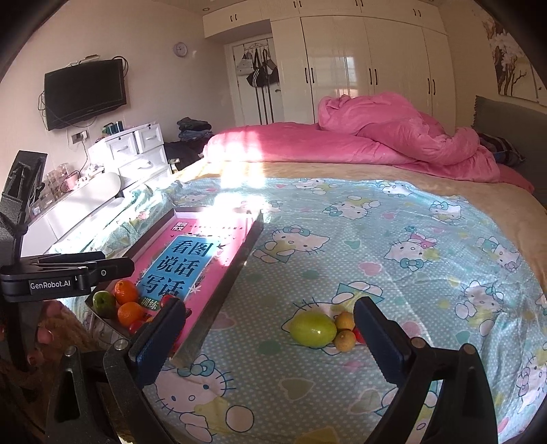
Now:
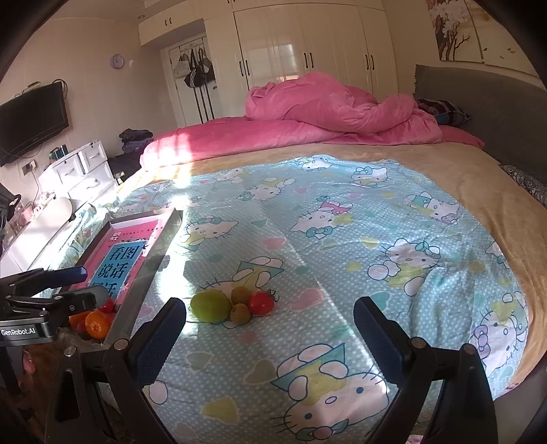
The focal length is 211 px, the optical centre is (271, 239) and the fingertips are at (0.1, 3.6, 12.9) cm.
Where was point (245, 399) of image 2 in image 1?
[347, 429]
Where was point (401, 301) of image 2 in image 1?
[477, 340]
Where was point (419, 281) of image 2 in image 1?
[490, 323]
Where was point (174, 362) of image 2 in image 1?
[265, 387]
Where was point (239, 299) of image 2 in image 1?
[345, 325]
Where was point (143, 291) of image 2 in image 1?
[221, 298]
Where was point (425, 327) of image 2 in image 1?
[491, 365]
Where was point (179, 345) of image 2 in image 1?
[271, 368]
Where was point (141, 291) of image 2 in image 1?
[220, 298]
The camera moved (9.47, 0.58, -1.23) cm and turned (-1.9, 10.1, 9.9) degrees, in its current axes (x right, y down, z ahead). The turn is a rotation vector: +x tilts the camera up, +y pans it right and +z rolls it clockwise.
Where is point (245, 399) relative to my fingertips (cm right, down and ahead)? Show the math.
In image 1: (347, 429)
Lens distortion: too large to triangulate
Depth by eye ≈ 14.6 cm
Right of the camera ≈ -2.3 cm
Down from the camera ≈ 14.3 cm
From the fingertips = (right, down, depth) - fingertips = (-2.3, 14.3, 14.6) - (0.1, 3.6, 12.9) = (-2.4, 10.7, 1.7) cm
Between the fingers? no
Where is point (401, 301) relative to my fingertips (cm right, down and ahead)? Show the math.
In image 1: (477, 340)
Lens distortion: too large to triangulate
Depth by eye ≈ 19.4 cm
Right of the camera ≈ 14.4 cm
Down from the camera ≈ 6.9 cm
From the fingertips = (right, down, depth) - fingertips = (14.4, 6.9, 19.4) - (0.1, 3.6, 12.9) = (14.3, 3.3, 6.5) cm
Between the fingers? no
